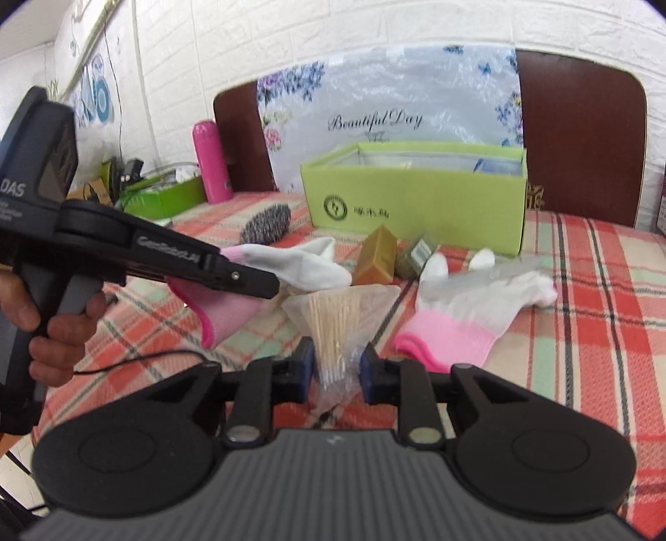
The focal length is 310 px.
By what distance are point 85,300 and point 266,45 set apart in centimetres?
60.9

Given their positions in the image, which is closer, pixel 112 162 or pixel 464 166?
pixel 464 166

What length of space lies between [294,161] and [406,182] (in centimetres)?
33.7

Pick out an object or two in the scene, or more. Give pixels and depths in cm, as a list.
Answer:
- small olive box (416,251): 29.5 cm
- floral bag (387,103): 43.9 cm
- gold box (376,253): 27.5 cm

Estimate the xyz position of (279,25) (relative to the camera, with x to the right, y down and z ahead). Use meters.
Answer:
(-0.106, -0.481, 0.463)

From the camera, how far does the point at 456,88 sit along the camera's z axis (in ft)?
1.219

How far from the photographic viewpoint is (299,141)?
55.9 centimetres

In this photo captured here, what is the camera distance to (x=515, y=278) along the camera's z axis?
24.0 centimetres

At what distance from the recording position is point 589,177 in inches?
12.67

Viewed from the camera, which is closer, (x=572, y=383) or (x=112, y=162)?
(x=572, y=383)

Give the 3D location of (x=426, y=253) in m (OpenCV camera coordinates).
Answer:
(0.092, -0.016, 0.300)

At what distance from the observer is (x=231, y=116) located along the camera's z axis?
62.1 centimetres

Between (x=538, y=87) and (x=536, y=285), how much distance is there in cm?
30.6

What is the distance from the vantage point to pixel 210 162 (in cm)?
63.2

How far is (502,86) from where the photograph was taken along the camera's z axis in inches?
13.18

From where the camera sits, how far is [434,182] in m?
0.301

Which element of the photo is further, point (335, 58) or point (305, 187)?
point (335, 58)

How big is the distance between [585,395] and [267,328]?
0.866ft
